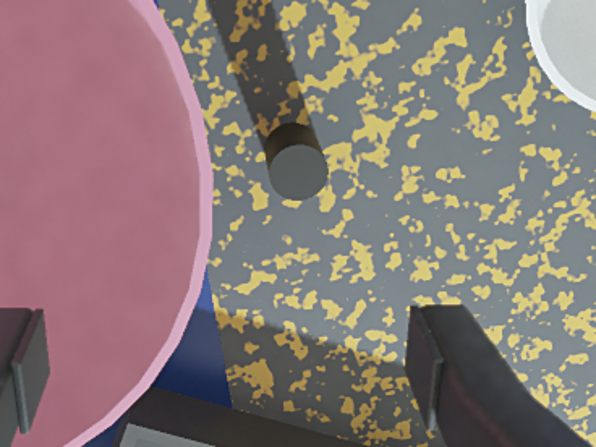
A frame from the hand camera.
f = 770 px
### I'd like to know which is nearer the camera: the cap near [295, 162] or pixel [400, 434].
cap near [295, 162]

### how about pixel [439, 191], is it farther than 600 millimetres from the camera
Nope

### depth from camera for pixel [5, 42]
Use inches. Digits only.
8.9

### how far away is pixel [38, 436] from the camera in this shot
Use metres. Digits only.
0.219

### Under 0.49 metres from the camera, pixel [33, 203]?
Yep

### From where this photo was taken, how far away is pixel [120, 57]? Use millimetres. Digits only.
211

